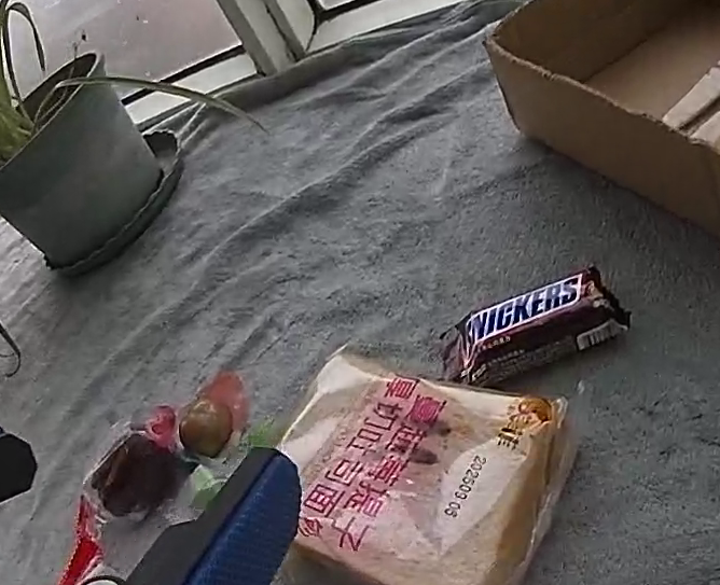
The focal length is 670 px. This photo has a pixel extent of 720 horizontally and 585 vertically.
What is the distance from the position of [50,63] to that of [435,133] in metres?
0.460

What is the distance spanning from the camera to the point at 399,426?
22.5cm

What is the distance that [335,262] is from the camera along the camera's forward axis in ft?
1.161

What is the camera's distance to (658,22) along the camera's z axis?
348 millimetres

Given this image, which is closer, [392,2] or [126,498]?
[126,498]

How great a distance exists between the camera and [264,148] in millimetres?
475

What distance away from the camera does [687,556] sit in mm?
182

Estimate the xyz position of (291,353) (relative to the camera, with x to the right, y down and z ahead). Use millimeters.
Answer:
(-34, 30, 328)

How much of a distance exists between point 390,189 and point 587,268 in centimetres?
14.8

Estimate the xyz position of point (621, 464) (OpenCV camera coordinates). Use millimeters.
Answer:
(89, 61, 213)

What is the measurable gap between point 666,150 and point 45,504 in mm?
379

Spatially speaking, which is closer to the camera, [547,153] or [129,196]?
[547,153]

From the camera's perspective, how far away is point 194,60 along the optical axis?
0.590 meters

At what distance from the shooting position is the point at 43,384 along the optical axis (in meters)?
0.433

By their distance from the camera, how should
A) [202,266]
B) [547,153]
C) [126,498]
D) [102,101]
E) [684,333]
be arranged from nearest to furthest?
[684,333] → [126,498] → [547,153] → [202,266] → [102,101]

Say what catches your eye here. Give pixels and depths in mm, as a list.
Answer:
- wrapped bread slice (428, 497): 203 mm
- potted spider plant (56, 157): 425 mm

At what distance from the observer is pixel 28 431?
0.409m

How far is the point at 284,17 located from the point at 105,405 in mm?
319
